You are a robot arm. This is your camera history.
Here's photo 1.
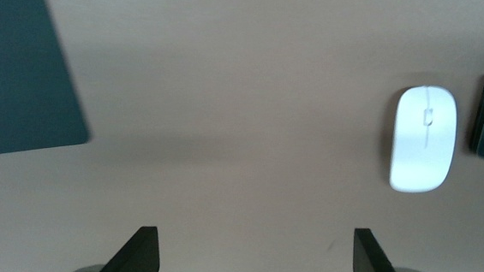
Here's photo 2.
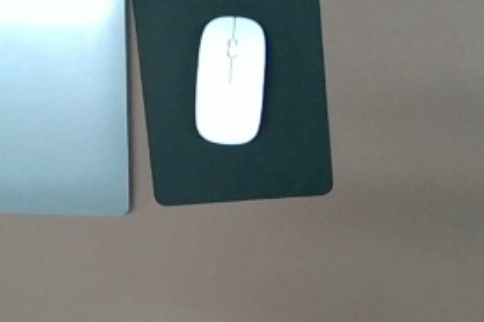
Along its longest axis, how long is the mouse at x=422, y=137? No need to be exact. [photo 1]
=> ~0.11 meters.
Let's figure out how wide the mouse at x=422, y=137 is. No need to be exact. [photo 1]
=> ~0.06 meters.
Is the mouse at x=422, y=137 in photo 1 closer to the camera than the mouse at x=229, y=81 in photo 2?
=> Yep.
